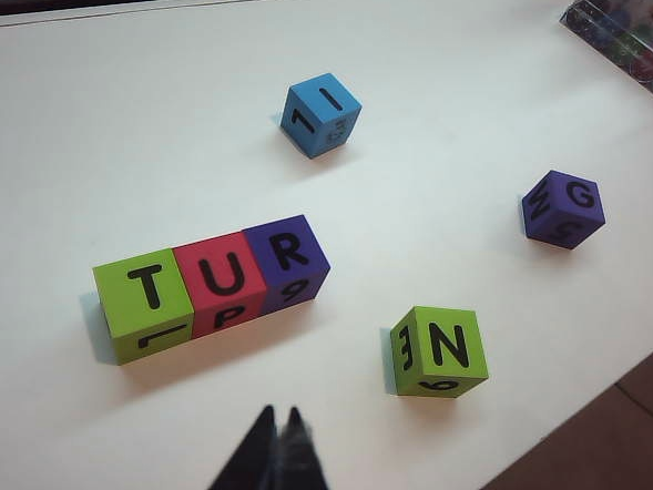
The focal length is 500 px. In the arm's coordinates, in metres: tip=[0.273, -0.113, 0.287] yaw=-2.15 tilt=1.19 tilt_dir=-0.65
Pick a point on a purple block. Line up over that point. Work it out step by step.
Purple block: at (561, 207)
Going straight down, the gripper lands: below the picture
Offset right in the picture ≈ 0.267 m
Offset up in the picture ≈ 0.281 m
Picture right, in the arm's axes = (cos(yaw), sin(yaw)) = (cos(-2.15), sin(-2.15)) = (-0.547, -0.837)
Picture up, in the arm's axes = (-sin(yaw), cos(yaw)) = (0.837, -0.547)
Move = offset right * picture right + offset up * picture up = 0.267 * (-0.547, -0.837) + 0.281 * (0.837, -0.547) = (0.089, -0.377) m
New position = tip + move = (0.273, -0.113) + (0.089, -0.377) = (0.362, -0.490) m
Distance to move = sqrt(0.089^2 + (-0.377)^2) = 0.387 m
Lined up before the move (within 0.02 m)? 0.387 >= 0.02, so no
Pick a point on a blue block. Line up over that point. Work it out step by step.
Blue block: at (320, 113)
Going straight down, the gripper lands: below the picture
Offset right in the picture ≈ 0.034 m
Offset up in the picture ≈ 0.335 m
Picture right, in the arm's axes = (cos(yaw), sin(yaw)) = (cos(-2.15), sin(-2.15)) = (-0.547, -0.837)
Picture up, in the arm's axes = (-sin(yaw), cos(yaw)) = (0.837, -0.547)
Move = offset right * picture right + offset up * picture up = 0.034 * (-0.547, -0.837) + 0.335 * (0.837, -0.547) = (0.262, -0.212) m
New position = tip + move = (0.273, -0.113) + (0.262, -0.212) = (0.535, -0.325) m
Distance to move = sqrt(0.262^2 + (-0.212)^2) = 0.337 m
Lined up before the move (within 0.02 m)? 0.337 >= 0.02, so no
